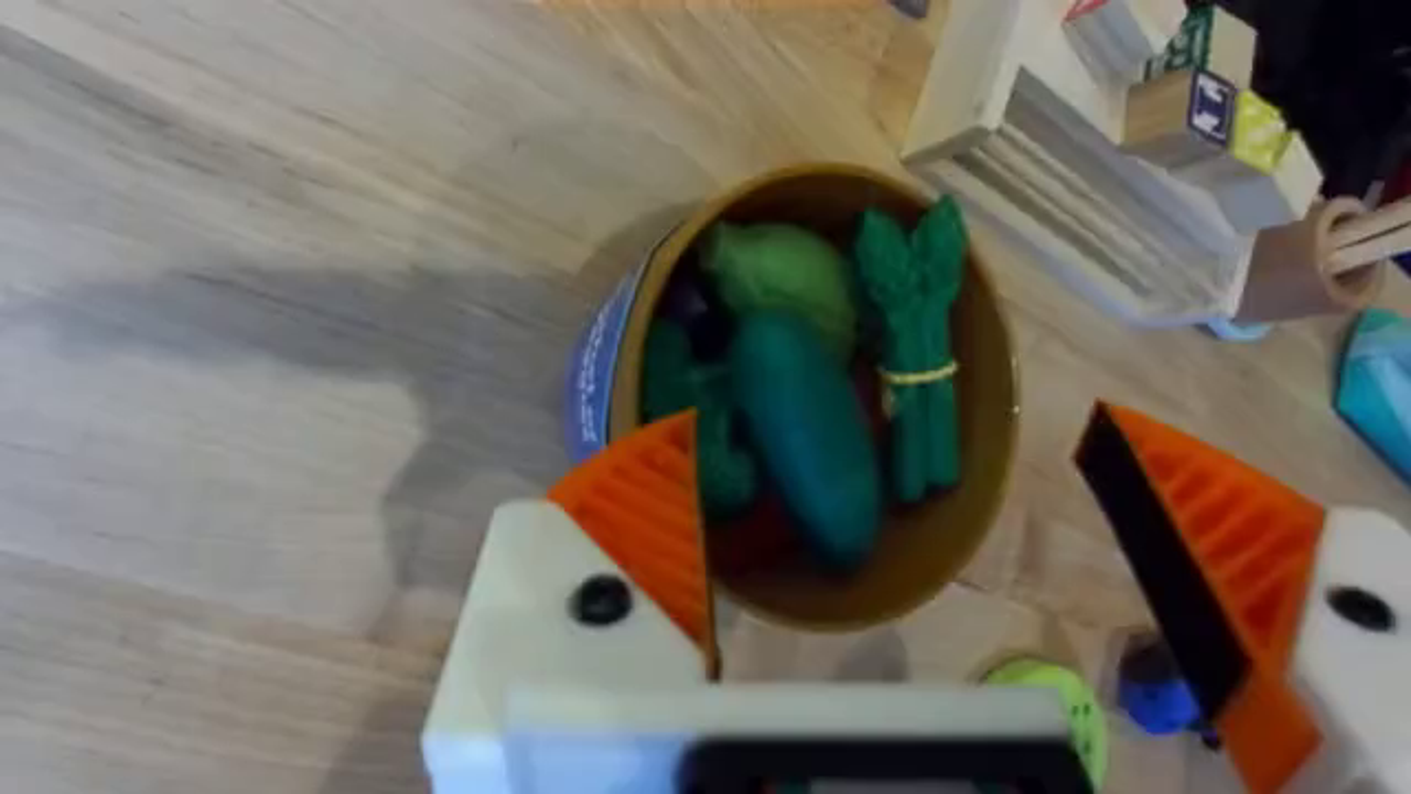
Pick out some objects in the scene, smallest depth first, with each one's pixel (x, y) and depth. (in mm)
1. teal plastic object: [799, 406], 229 mm
2. teal plastic object: [777, 267], 242 mm
3. teal plastic object: [728, 477], 251 mm
4. round cardboard container: [922, 548], 266 mm
5. wooden alphabet block: [1182, 117], 332 mm
6. wooden alphabet block: [1215, 40], 337 mm
7. wooden alphabet block: [1286, 195], 363 mm
8. lime green round toy: [1088, 726], 393 mm
9. wooden cup: [1290, 276], 409 mm
10. blue plastic object: [1151, 689], 411 mm
11. blue plastic object: [1226, 329], 453 mm
12. teal plastic object: [1374, 380], 500 mm

